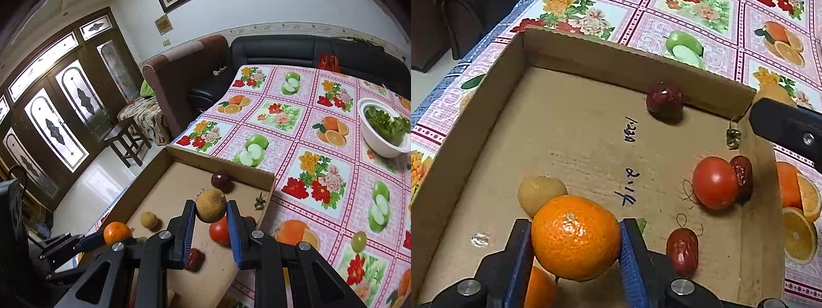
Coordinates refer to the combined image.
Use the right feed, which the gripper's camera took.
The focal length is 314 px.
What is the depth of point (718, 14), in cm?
34.1
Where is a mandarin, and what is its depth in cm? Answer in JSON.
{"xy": [575, 245], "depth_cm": 10.1}
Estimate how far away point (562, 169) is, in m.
0.208
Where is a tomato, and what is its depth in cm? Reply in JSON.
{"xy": [714, 183], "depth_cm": 18.1}
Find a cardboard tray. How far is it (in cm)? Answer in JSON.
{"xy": [509, 83], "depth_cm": 23.8}
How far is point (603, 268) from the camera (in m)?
0.106
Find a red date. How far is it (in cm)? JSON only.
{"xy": [683, 251], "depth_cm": 16.3}
